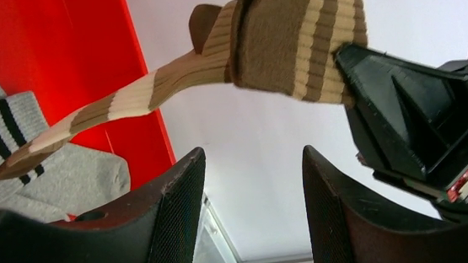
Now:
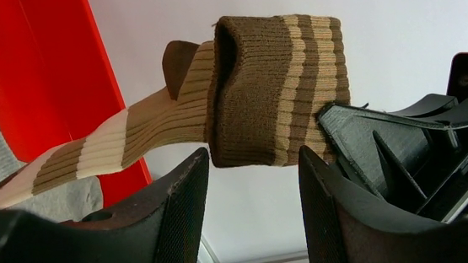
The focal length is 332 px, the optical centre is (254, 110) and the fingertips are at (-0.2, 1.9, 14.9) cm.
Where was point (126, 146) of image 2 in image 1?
[153, 93]
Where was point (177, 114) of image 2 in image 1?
[201, 62]
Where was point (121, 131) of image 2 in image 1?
[149, 82]
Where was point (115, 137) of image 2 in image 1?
[144, 87]
